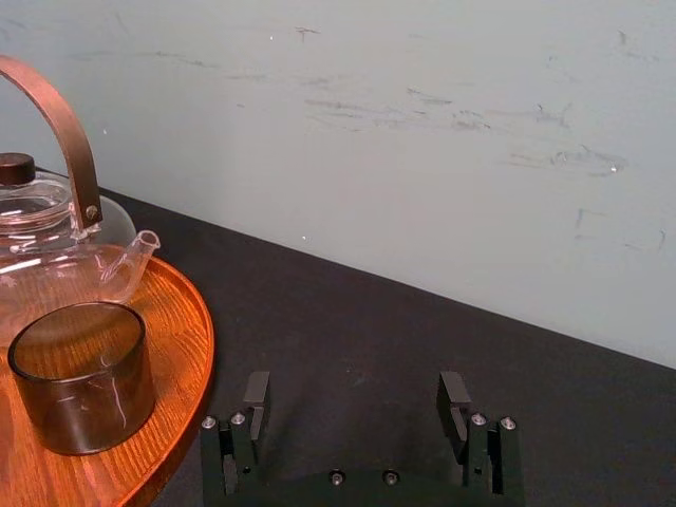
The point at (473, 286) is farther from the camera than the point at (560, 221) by 5.5 cm.
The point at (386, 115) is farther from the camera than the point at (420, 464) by 11.8 cm.
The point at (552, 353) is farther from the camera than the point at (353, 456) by 10.5 cm.
